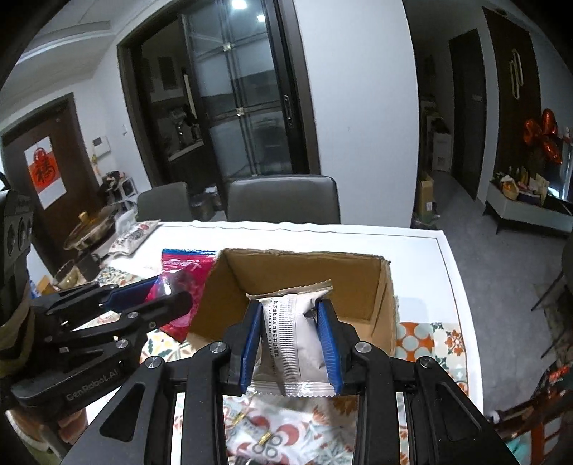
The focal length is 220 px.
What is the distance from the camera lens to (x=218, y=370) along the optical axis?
6.8 centimetres

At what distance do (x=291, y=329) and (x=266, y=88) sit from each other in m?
1.458

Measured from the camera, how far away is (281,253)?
0.298m

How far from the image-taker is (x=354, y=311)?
334mm

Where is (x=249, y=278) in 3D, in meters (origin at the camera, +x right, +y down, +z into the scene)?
(-0.064, 0.052, 0.346)

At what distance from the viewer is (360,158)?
1.173 m

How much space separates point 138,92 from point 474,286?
123.29 inches

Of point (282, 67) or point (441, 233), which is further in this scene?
point (282, 67)

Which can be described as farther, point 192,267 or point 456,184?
point 456,184

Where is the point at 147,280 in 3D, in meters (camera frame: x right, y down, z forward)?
(-0.111, 0.027, 0.146)

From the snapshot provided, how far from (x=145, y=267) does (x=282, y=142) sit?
3.737 feet

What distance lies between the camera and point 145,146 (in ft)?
5.028

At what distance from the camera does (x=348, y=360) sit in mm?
73

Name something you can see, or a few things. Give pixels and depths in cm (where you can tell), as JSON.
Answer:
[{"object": "silver-white snack packet", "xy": [293, 336], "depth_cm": 10.8}, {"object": "red packet", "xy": [186, 272], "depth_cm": 15.4}, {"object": "pot", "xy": [89, 229]}]

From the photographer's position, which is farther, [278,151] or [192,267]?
[278,151]

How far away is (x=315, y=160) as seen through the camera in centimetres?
126.1

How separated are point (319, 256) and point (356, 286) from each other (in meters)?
0.073

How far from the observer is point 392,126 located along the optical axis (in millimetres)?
989
